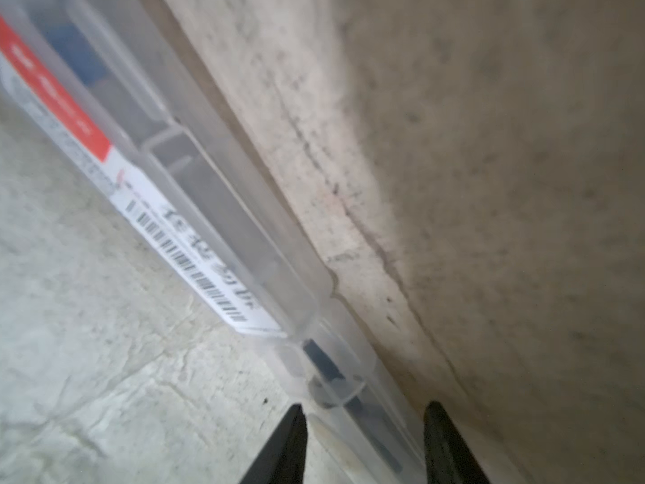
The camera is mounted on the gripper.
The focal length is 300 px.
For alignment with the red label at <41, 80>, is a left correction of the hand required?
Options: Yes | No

Yes

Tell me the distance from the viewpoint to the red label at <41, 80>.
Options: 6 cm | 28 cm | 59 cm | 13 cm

6 cm

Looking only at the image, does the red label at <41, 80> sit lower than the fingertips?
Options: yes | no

no

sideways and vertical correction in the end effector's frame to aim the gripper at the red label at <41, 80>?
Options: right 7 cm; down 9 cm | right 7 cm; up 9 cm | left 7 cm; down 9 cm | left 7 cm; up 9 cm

left 7 cm; up 9 cm

